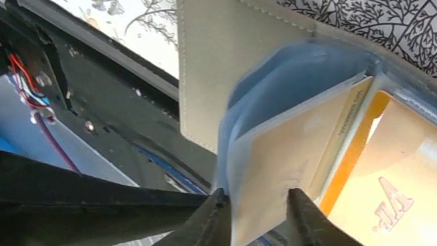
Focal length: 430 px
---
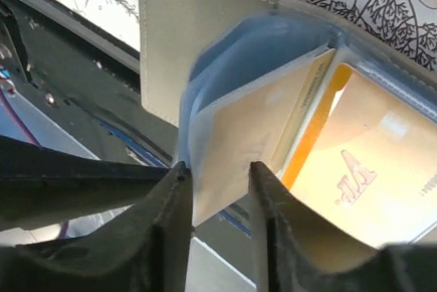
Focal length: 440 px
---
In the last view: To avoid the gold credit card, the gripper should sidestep left.
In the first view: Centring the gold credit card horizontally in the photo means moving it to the left.
